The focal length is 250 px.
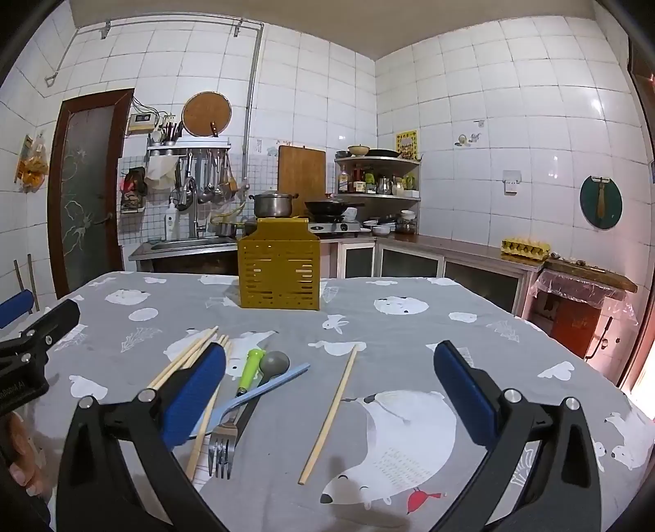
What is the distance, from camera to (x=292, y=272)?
45.4cm

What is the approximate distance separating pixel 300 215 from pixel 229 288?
4.893ft

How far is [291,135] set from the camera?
1.818m

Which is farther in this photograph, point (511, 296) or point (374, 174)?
point (374, 174)

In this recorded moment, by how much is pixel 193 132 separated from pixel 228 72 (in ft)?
1.917

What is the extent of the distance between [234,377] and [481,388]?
26.0cm

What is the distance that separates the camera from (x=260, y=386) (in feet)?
0.764

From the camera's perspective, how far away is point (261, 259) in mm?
444

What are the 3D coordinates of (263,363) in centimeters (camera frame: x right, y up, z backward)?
(-7.6, -11.0, -27.3)

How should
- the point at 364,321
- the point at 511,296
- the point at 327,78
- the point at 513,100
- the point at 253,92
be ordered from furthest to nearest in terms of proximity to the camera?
the point at 327,78
the point at 253,92
the point at 513,100
the point at 511,296
the point at 364,321

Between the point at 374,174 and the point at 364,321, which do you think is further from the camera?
the point at 374,174

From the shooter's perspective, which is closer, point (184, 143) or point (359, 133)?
point (184, 143)

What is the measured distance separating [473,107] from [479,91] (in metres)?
0.155

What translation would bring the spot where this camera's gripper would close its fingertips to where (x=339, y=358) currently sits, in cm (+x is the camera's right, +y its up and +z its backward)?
(1.3, -7.9, -18.1)

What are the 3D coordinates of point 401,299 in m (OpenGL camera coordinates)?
(0.156, -0.066, -0.523)

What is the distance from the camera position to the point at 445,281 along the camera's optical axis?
649mm

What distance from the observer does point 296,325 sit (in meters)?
0.397

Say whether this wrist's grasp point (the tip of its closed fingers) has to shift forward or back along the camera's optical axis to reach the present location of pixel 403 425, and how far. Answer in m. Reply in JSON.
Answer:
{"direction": "forward", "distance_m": 0.063}

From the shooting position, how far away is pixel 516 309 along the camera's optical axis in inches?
38.00

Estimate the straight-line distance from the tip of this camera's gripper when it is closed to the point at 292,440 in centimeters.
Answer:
12.3

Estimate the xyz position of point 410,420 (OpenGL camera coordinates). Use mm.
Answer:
(77, -143, -197)

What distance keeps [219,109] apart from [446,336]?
1.905 meters

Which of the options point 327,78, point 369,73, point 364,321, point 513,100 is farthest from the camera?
point 369,73

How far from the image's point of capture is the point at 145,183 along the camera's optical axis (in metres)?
1.197

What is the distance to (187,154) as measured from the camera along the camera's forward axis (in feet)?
4.419

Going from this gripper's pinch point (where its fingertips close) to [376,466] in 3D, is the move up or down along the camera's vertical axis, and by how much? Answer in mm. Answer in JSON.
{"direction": "down", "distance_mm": 118}

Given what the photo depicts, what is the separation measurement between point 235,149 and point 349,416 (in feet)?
6.069
